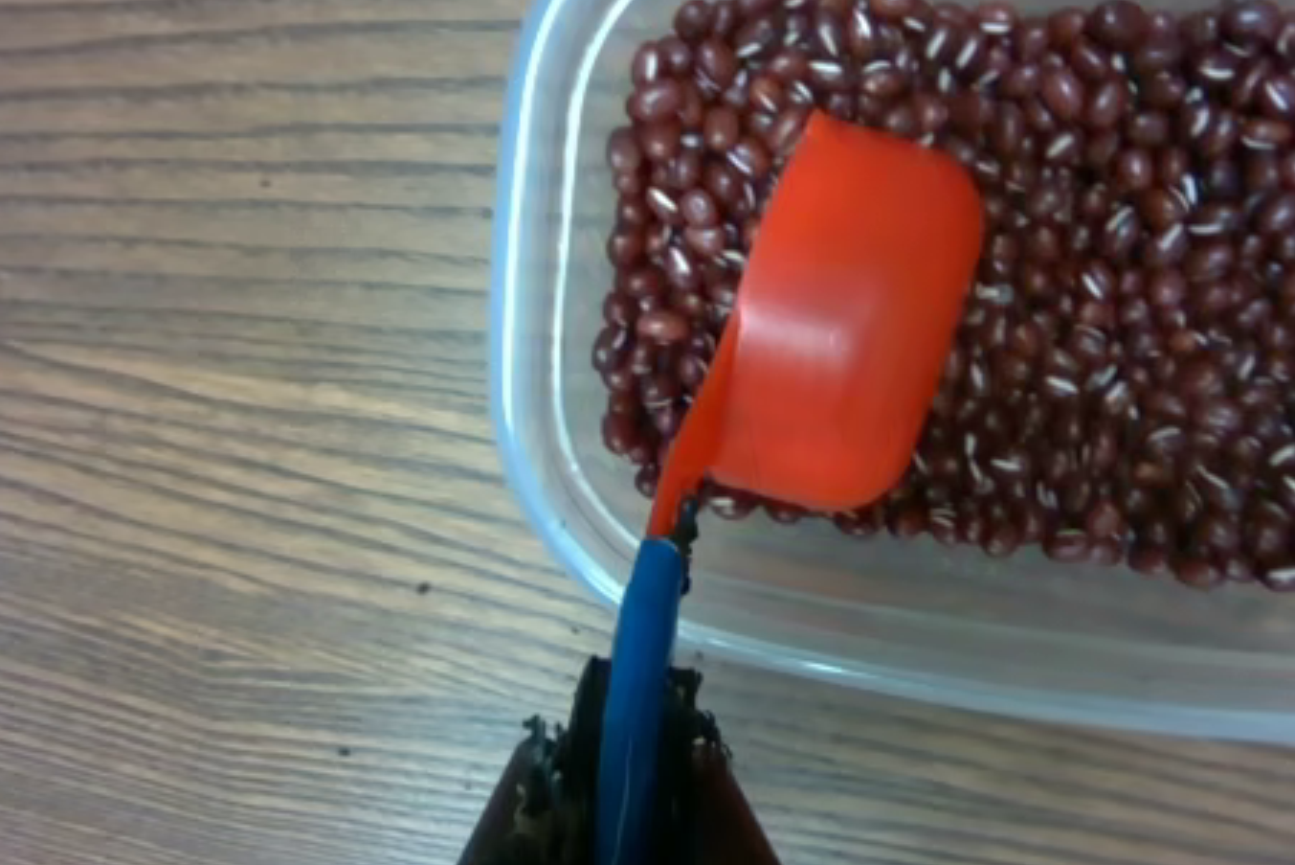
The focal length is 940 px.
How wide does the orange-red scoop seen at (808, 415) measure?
0.033 metres.

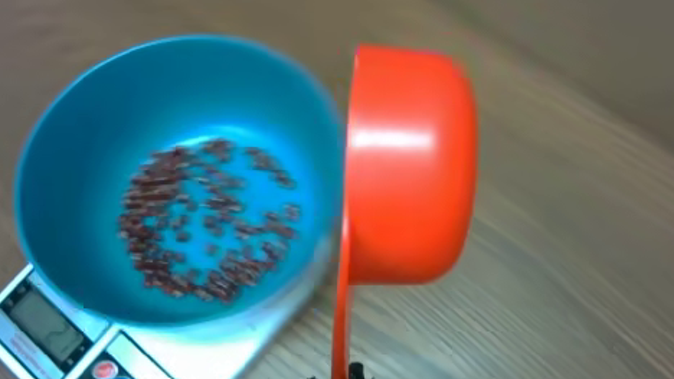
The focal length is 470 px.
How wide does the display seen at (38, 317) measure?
0.023 metres.

